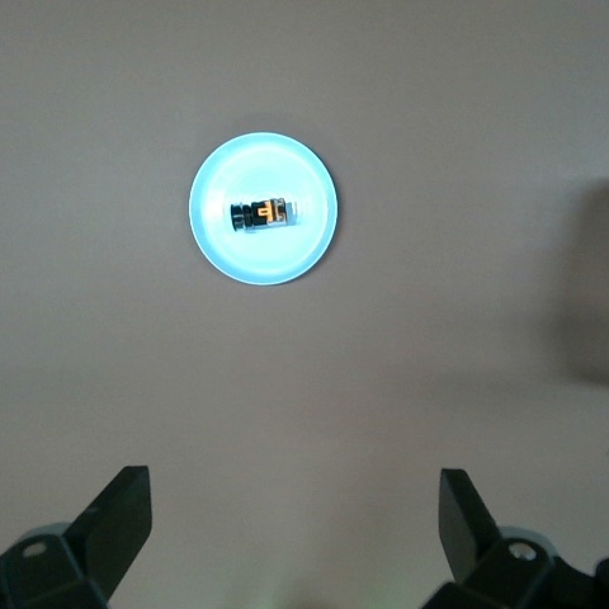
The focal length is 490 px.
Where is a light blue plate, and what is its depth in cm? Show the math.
Position in the image: (259, 165)
Edges: (263, 133), (263, 284)
Size in the image = 284 - 133 = 151 px
Actual size ≈ 18.3 cm
Depth = focal length × actual size / size in the image = 490 × 18.3 / 151 = 59.4 cm
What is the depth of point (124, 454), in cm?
67.9
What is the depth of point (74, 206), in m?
0.638
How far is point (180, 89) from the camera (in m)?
0.608
